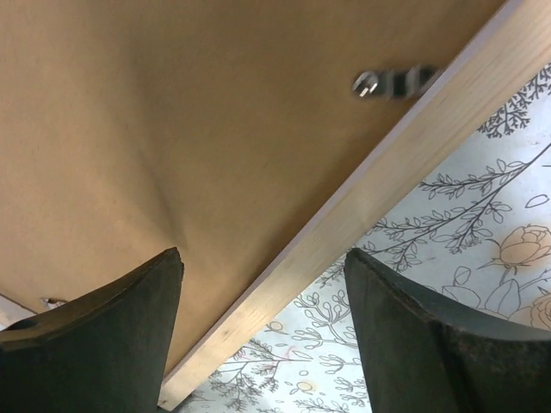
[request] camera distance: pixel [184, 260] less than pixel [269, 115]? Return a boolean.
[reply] false
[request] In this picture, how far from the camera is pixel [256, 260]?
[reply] 16.1 cm
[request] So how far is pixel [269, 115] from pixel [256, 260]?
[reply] 6.5 cm
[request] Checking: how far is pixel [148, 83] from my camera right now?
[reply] 12.5 cm
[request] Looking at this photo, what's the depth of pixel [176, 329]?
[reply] 19.8 cm
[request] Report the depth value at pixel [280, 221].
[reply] 14.7 cm
